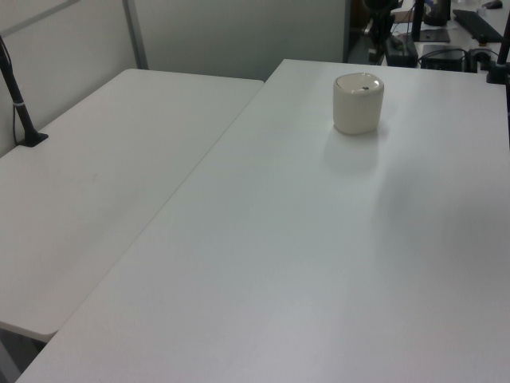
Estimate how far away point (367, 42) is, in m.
1.071
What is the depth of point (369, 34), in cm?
104.2
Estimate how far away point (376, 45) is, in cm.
108.6
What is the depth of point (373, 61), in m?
1.124
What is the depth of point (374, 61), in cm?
112.5
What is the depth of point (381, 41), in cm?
110.4
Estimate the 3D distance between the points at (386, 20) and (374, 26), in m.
0.047
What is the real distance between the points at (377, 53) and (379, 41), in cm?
3.0
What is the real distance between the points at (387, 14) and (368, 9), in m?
0.066
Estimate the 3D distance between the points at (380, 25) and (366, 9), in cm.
4.8
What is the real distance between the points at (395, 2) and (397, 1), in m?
0.006
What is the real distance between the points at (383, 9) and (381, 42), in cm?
9.4
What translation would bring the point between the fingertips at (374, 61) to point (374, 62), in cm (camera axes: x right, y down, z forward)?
0.0, 0.4, -0.8
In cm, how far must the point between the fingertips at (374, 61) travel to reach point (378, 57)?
1.5
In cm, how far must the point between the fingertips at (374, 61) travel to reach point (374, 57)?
2.3
